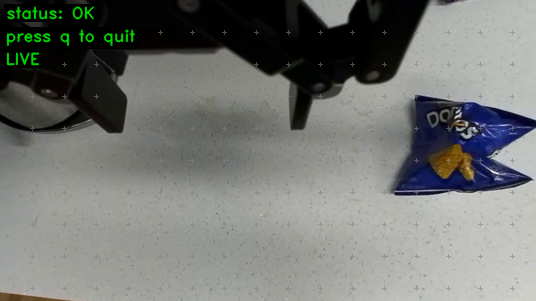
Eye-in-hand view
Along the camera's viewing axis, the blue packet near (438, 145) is 373 mm out.
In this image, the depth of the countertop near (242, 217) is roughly 421 mm.
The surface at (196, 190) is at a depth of 443 mm.
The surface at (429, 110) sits 397 mm from the camera.
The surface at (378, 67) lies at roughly 101 mm from the camera.
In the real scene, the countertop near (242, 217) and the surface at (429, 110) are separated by 285 mm, point to point.
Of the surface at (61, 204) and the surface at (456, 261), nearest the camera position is the surface at (456, 261).
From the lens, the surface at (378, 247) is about 387 mm away.
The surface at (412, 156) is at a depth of 413 mm.
